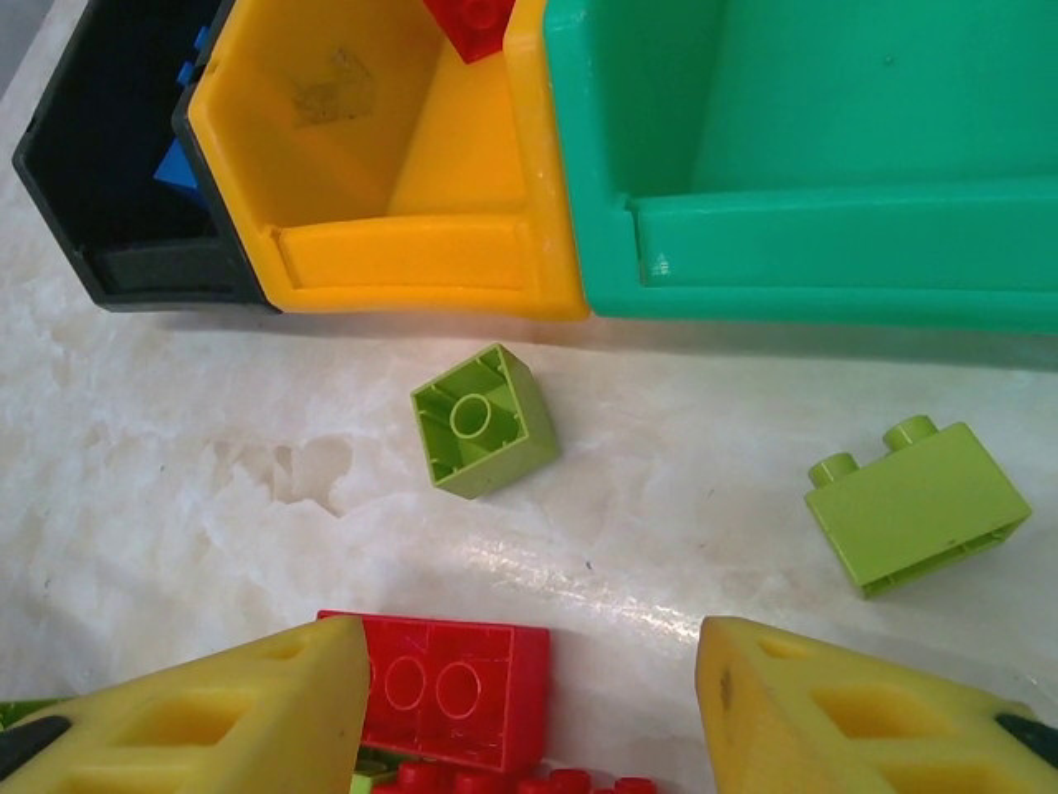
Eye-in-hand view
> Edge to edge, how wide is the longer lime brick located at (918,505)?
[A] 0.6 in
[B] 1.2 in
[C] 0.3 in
[B]
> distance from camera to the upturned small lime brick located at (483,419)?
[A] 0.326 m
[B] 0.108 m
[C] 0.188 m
[C]
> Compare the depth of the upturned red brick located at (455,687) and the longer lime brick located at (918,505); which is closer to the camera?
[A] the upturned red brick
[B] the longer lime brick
[B]
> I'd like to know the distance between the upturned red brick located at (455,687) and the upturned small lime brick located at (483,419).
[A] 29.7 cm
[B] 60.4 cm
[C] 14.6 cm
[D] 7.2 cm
[D]
